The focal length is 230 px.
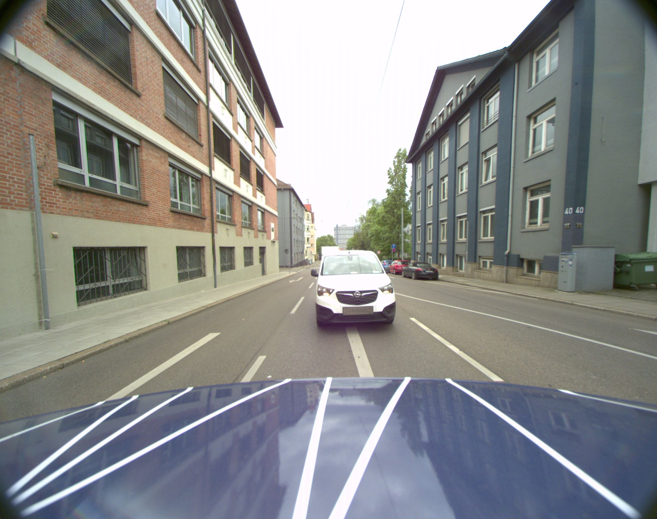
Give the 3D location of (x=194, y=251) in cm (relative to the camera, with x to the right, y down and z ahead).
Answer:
(-661, -38, 1144)

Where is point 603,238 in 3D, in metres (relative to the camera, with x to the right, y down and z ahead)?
(11.77, -0.91, 9.89)

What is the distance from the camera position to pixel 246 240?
17.9 metres

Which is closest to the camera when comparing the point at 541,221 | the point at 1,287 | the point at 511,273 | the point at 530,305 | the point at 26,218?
the point at 1,287

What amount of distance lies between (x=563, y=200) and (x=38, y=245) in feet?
58.6

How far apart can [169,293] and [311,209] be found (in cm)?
6953

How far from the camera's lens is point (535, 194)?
13.3m

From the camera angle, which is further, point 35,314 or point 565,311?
point 565,311

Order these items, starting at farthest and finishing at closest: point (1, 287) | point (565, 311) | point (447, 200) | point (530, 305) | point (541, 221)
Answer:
point (447, 200)
point (541, 221)
point (530, 305)
point (565, 311)
point (1, 287)

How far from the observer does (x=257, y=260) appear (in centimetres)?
2066

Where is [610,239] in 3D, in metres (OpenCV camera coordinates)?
(12.07, -0.83, 9.90)

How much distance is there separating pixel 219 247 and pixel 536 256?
672 inches

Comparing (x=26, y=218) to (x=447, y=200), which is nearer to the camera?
(x=26, y=218)

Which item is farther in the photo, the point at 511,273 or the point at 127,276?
the point at 511,273

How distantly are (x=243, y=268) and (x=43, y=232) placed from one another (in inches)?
471

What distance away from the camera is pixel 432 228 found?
24.2 m

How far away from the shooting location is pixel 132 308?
24.7 ft

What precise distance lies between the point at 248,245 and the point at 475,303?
15552 mm

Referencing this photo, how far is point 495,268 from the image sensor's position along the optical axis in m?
14.4

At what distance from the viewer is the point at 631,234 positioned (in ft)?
32.4

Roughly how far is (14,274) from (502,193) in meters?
19.6

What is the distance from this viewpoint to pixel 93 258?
21.3 ft

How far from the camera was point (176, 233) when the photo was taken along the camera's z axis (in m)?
9.83
